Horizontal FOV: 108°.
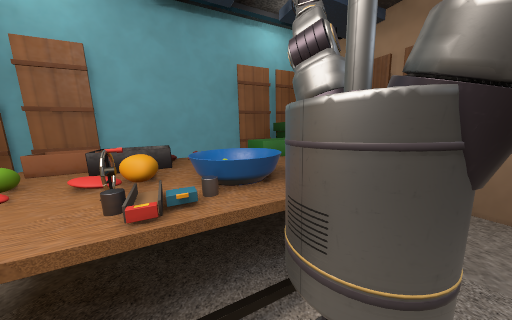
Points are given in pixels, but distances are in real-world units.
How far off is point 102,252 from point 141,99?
100.01 inches

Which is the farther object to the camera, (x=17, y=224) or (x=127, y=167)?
(x=127, y=167)

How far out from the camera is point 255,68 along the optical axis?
320.0cm

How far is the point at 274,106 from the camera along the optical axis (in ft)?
11.62

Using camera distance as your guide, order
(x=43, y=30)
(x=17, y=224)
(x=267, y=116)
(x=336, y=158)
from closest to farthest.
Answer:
(x=336, y=158) → (x=17, y=224) → (x=43, y=30) → (x=267, y=116)

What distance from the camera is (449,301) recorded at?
0.30 metres

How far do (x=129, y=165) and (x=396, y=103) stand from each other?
55.99 inches

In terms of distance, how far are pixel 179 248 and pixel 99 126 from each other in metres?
1.93

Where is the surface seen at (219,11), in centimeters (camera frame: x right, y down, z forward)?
(-56.4, -229.7, 288.4)

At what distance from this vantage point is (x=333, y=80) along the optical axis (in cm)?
46.4

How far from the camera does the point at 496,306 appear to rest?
1.17 metres

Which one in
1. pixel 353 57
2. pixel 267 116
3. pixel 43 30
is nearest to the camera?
pixel 353 57

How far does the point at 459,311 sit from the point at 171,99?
3.49 meters

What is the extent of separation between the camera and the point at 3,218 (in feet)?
2.58

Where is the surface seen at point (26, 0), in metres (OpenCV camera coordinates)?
(-2.482, -1.725, 2.016)

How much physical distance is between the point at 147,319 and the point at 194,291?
300 millimetres

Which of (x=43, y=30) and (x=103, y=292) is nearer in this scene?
(x=103, y=292)

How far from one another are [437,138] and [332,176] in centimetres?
14.1

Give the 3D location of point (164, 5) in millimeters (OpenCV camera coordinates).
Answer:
(-1260, -2127, 2567)

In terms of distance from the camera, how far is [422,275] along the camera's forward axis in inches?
11.10

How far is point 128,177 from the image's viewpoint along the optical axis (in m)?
1.24

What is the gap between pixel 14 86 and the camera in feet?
6.76

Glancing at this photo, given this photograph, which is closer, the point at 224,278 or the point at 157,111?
the point at 224,278
